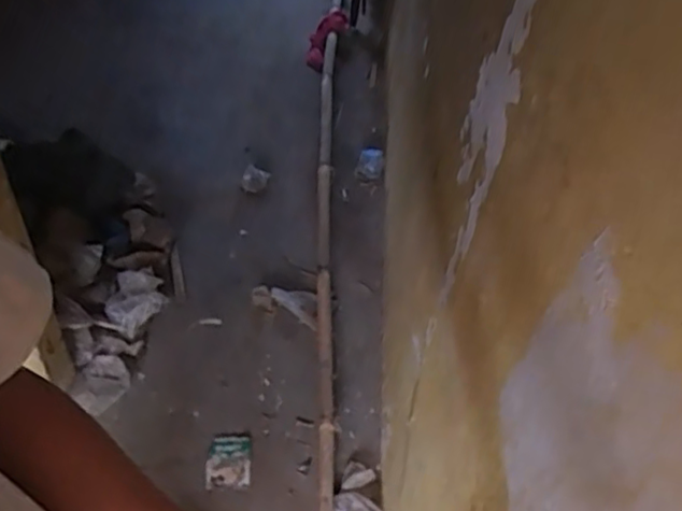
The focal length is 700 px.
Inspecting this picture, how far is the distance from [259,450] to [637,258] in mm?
1215

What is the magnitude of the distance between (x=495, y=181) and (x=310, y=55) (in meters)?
1.547

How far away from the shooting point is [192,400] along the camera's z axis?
1.622 metres

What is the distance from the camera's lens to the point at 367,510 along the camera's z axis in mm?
1485

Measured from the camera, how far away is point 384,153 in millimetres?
2063

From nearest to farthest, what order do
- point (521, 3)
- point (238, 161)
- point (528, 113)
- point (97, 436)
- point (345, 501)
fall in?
point (97, 436), point (528, 113), point (521, 3), point (345, 501), point (238, 161)

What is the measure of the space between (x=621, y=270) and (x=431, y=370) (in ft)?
2.176

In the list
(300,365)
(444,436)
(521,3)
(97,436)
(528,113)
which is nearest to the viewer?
(97,436)

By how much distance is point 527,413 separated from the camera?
0.710 meters

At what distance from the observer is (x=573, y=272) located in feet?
2.024

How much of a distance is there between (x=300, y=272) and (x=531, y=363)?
116.7cm

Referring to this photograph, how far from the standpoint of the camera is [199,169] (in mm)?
2033

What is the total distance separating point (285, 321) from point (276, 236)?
0.874ft

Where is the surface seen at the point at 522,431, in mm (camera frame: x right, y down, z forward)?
(186, 181, 718)

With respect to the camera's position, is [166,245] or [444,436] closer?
[444,436]

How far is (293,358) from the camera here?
1.678 meters

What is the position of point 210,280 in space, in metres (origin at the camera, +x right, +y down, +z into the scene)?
(-0.347, 0.066, 1.882)

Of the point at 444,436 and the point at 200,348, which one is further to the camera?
the point at 200,348

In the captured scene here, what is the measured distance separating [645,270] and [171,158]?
173.7 centimetres

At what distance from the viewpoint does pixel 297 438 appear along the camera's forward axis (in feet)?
5.193

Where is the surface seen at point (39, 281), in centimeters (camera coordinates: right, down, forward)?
(-18.8, 1.6, 44.5)

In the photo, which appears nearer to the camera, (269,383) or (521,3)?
(521,3)

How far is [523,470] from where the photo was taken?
0.701 m
